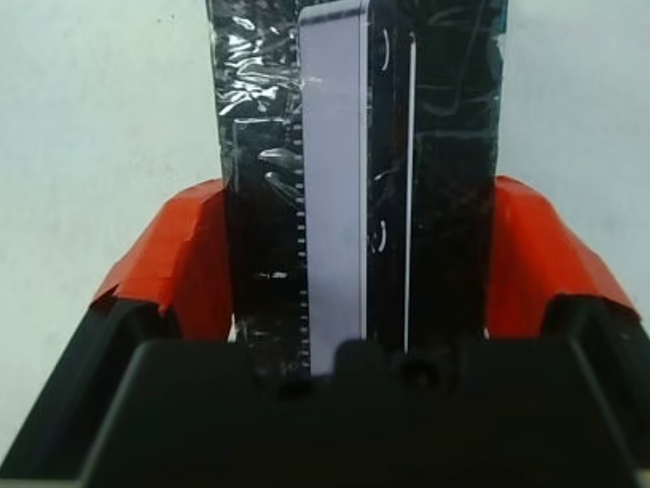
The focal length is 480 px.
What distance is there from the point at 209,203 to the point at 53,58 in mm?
95

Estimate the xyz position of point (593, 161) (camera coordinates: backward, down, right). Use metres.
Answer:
(-0.166, -0.029, 0.096)

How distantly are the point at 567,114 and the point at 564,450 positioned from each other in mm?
151

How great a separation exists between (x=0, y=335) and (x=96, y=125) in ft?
0.23

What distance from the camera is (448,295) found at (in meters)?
0.11

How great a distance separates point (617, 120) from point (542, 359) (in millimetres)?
149

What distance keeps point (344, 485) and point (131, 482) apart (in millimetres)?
20

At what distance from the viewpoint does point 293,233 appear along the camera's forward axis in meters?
0.11

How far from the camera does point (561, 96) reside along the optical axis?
16.6cm

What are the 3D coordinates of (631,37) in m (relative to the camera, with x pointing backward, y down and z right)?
(-0.169, -0.076, 0.113)

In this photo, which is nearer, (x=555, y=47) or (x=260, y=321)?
(x=260, y=321)

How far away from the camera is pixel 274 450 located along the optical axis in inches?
1.94

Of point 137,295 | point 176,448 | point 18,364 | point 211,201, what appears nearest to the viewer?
point 176,448

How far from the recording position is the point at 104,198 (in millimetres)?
157

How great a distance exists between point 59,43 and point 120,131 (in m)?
0.03

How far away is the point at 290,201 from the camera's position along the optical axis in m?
0.11

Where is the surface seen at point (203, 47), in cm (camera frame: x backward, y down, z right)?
(-16.0, -6.5, -4.0)

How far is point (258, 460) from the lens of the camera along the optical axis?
4.8cm

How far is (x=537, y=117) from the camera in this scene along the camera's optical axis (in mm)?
165

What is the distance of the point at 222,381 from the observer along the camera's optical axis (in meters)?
0.06

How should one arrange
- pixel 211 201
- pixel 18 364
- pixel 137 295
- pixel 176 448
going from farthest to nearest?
1. pixel 18 364
2. pixel 211 201
3. pixel 137 295
4. pixel 176 448

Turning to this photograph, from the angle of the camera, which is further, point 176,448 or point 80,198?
point 80,198

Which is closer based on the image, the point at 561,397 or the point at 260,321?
the point at 561,397
